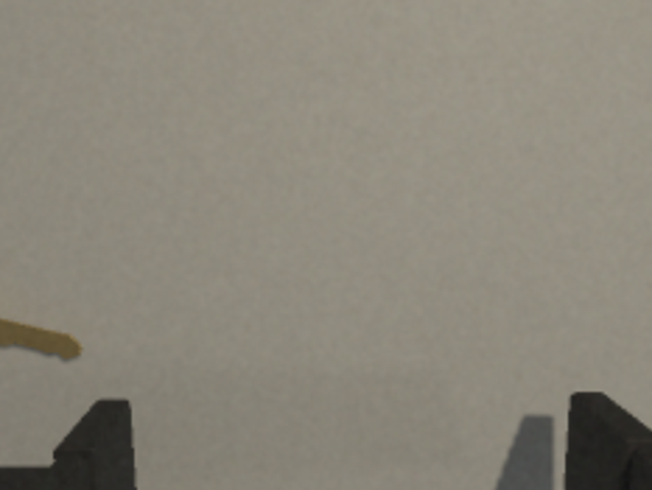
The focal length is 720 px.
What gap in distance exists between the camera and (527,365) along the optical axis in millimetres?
179

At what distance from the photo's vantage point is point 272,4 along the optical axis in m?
0.174

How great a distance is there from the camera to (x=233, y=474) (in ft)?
0.565

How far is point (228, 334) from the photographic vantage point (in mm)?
172

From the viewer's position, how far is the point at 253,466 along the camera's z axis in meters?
0.173

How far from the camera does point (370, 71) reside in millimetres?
176

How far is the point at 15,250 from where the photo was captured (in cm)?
16.8
